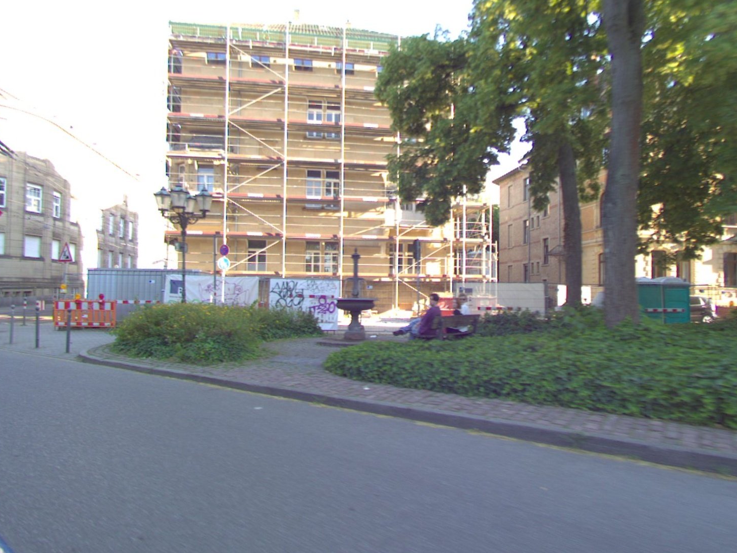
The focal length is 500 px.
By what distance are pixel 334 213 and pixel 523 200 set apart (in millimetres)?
25502

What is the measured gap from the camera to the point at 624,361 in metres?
6.54

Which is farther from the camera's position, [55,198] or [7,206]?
[55,198]

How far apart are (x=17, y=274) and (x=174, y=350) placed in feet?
129

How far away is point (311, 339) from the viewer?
14.1 metres

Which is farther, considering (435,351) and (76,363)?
(76,363)

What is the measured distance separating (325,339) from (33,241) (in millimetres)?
39319

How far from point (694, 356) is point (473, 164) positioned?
282 inches

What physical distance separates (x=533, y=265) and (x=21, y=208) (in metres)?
43.4

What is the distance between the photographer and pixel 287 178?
93.4ft

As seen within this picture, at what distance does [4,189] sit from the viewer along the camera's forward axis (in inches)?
1579

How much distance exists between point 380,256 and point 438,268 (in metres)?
3.58

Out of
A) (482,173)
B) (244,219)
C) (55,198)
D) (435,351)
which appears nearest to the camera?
(435,351)

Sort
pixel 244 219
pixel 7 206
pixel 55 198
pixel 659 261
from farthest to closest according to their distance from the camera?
pixel 55 198, pixel 7 206, pixel 659 261, pixel 244 219

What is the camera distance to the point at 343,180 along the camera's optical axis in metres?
28.9

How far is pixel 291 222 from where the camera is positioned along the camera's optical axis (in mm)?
28406

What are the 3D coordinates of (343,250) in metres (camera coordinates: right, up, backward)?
(-1.42, 1.42, -28.72)

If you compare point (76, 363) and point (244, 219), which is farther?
point (244, 219)

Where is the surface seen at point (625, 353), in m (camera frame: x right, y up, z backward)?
(3.53, -1.03, -6.88)

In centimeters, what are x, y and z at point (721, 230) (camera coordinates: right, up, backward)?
(1298, 166, -1840)

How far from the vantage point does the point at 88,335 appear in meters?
17.1

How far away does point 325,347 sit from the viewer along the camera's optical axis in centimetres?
1159

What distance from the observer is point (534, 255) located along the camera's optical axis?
4504 cm
